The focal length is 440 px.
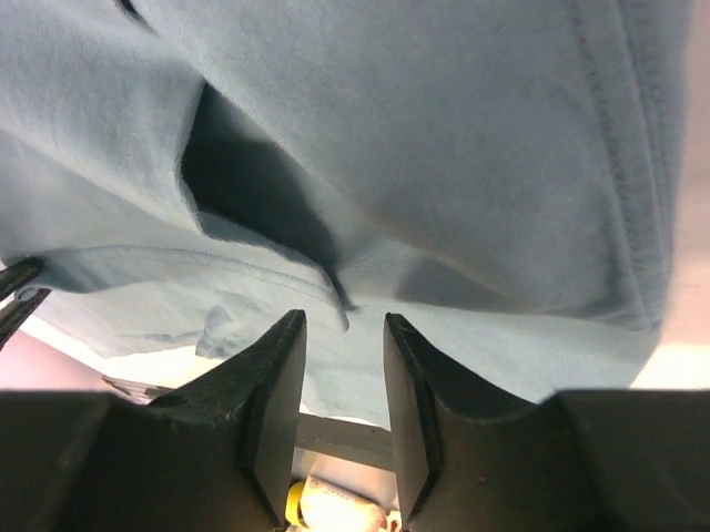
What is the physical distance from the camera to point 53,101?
0.360ft

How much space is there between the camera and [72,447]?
3.2cm

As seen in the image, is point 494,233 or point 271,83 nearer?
point 271,83

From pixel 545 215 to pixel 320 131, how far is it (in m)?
0.054

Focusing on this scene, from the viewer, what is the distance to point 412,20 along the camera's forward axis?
7.4cm

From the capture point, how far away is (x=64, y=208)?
0.204 meters

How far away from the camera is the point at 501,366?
17.7 centimetres

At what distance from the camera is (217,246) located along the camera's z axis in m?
0.174

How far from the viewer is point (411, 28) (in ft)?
0.246

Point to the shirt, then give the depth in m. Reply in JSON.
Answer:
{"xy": [444, 134], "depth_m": 0.089}

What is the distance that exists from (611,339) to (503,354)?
42mm

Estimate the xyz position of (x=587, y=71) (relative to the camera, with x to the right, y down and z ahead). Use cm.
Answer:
(4.1, -3.4, 7.5)

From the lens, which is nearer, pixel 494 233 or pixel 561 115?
pixel 561 115

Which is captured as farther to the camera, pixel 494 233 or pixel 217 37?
pixel 494 233

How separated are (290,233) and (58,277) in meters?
0.203

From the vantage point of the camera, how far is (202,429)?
49mm

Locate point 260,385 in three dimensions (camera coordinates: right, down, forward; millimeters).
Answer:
(-18, 23, 83)

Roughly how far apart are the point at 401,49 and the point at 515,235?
51 millimetres
